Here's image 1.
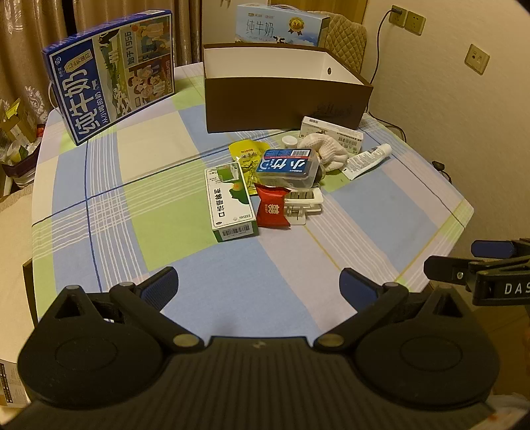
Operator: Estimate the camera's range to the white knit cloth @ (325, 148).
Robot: 0.391 m.
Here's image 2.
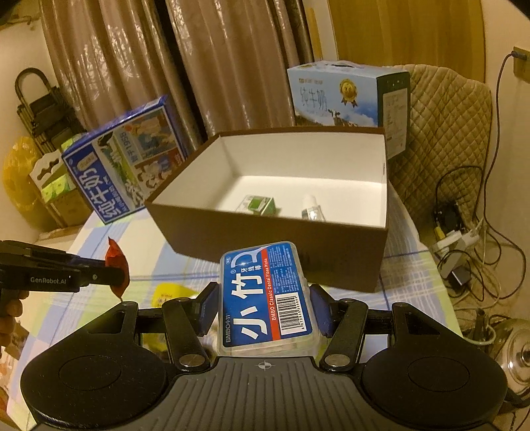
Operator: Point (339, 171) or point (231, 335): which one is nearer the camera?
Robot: Point (231, 335).
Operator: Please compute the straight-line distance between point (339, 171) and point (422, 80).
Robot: 0.389 m.
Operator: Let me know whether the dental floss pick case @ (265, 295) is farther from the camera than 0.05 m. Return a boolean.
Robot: True
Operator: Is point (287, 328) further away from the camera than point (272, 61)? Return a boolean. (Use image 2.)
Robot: False
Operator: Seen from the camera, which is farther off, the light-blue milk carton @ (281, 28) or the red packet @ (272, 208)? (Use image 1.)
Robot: The light-blue milk carton.
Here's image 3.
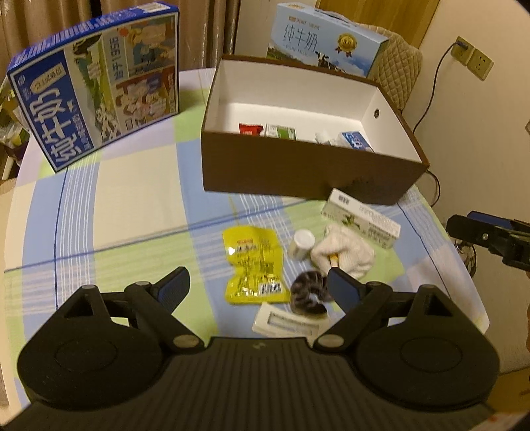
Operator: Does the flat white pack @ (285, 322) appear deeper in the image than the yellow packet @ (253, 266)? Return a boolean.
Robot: False
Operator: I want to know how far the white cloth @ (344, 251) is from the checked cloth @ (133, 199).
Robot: 0.310 m.
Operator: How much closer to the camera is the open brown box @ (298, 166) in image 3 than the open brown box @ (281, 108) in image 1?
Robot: 0.126 m.
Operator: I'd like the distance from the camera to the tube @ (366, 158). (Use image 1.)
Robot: 0.440 m.
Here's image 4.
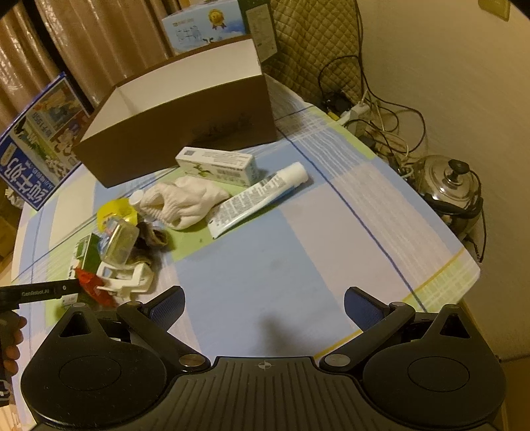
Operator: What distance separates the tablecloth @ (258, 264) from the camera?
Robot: 0.273 m.
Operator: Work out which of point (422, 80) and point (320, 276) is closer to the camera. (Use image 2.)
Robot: Point (320, 276).
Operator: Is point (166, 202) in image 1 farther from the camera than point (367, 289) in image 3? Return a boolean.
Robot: True
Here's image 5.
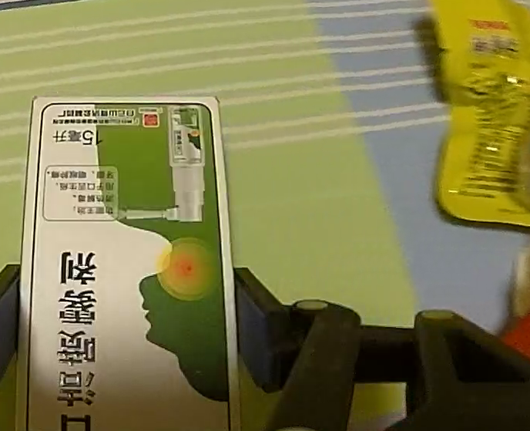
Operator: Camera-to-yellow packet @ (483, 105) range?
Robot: 0.219 m.
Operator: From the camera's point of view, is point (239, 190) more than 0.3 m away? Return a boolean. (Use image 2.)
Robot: True
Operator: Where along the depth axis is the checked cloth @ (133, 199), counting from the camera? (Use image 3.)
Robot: 0.342 m.
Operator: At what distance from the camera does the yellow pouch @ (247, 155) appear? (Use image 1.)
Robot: 0.395 m.
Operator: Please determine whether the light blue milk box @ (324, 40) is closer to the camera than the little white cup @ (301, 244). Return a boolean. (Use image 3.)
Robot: False
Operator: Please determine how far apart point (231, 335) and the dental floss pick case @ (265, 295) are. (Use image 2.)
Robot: 0.029 m.
